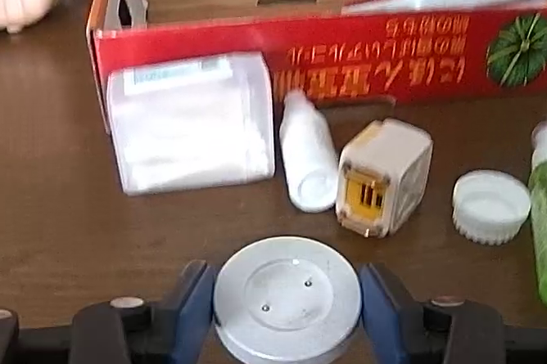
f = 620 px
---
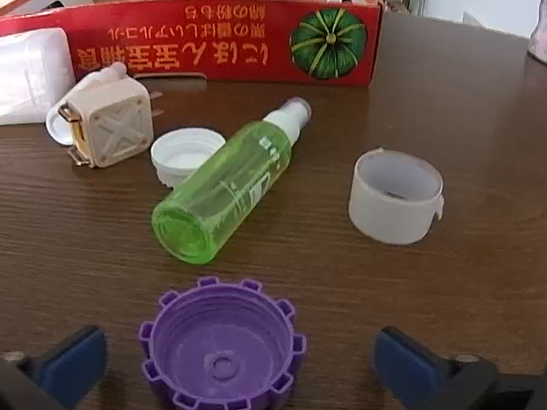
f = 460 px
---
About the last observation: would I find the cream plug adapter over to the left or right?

Left

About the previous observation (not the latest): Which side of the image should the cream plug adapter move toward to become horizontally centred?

Left

